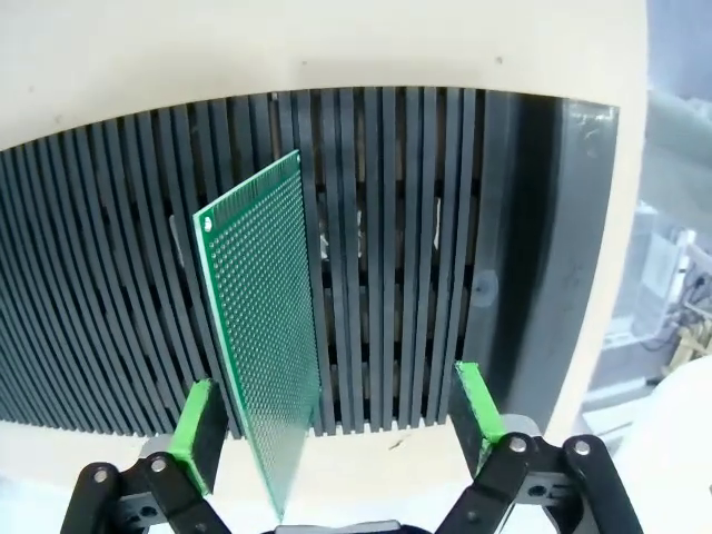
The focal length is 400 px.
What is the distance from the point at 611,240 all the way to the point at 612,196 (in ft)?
0.090

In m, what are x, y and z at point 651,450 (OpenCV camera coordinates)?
(0.322, 0.189, 0.329)

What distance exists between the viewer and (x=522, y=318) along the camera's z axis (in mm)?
168

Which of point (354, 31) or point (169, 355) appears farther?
point (169, 355)

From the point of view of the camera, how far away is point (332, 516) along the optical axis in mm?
292

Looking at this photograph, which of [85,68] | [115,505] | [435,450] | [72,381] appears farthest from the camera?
[435,450]

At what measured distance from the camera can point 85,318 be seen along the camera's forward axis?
0.170 metres

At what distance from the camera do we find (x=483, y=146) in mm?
151

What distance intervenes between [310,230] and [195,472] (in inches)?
3.97

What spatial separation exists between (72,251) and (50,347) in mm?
65

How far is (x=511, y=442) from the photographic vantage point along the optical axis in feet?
0.306

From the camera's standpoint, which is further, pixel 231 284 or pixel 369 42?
pixel 369 42

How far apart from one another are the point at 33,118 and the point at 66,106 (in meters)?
0.023

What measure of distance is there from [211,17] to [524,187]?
0.484ft

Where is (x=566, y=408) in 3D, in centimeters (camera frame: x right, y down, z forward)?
(15.7, 9.9, 26.4)

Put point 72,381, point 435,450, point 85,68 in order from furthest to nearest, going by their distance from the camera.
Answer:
point 435,450
point 72,381
point 85,68

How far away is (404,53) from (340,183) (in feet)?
0.208

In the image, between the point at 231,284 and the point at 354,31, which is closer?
the point at 231,284

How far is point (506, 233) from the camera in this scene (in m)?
0.164

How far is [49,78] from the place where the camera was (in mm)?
136

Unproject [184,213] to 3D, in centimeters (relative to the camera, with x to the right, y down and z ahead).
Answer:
(-7.1, -2.6, 15.4)

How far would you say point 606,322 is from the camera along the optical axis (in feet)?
0.755

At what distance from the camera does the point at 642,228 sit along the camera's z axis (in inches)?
42.65
